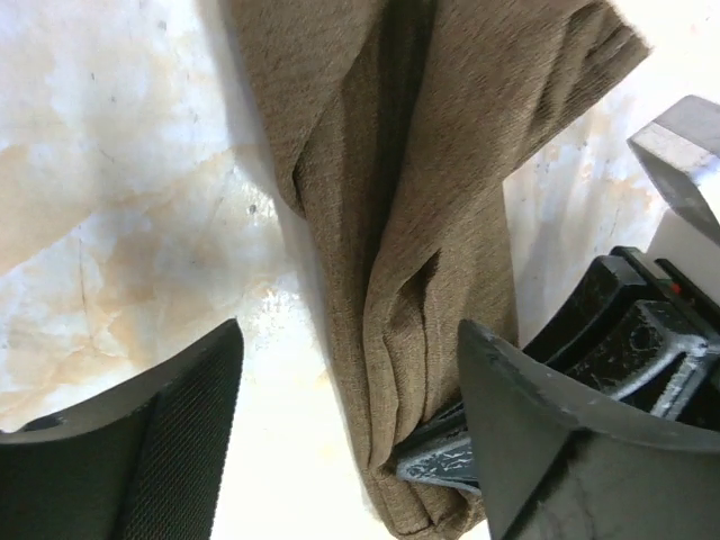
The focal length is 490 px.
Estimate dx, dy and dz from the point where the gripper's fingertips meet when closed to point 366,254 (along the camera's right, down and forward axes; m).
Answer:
(0.005, -0.025, 0.022)

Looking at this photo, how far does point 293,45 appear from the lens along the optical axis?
0.434ft

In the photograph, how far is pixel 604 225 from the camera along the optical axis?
0.264 m

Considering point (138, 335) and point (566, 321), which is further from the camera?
point (566, 321)

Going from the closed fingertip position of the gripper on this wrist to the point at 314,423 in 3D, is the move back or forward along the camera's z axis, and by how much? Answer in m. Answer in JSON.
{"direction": "forward", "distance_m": 0.045}

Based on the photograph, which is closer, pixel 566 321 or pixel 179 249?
pixel 179 249

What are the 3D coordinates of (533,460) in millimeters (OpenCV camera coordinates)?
(33, 36, 92)

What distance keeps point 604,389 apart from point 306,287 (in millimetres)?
108

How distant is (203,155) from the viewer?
145 millimetres

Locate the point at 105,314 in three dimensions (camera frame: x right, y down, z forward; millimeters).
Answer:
(-76, 13, 142)

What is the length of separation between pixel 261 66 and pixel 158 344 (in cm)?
9.0

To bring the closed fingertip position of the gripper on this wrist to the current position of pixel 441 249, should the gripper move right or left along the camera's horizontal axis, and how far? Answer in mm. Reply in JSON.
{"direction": "right", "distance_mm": 31}

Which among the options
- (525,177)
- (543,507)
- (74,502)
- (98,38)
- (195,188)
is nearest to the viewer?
(74,502)

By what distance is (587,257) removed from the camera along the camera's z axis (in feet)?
0.864

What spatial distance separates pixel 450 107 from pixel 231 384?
10.0 centimetres

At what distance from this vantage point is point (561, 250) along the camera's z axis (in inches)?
9.84

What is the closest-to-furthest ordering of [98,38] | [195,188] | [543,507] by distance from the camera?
1. [543,507]
2. [98,38]
3. [195,188]

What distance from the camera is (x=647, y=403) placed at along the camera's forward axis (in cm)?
16.2

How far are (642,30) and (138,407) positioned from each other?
0.898ft

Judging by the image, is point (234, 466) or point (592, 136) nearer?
point (234, 466)

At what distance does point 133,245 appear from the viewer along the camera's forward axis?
0.462ft

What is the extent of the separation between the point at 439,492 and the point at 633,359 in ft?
0.371

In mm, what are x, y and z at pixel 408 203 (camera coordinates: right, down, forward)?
(15, -21, 154)

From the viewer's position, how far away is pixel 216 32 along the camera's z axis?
13.8 centimetres

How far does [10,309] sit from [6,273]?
10mm

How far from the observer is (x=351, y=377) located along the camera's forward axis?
0.187m

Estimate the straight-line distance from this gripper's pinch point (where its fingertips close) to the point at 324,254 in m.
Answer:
0.031
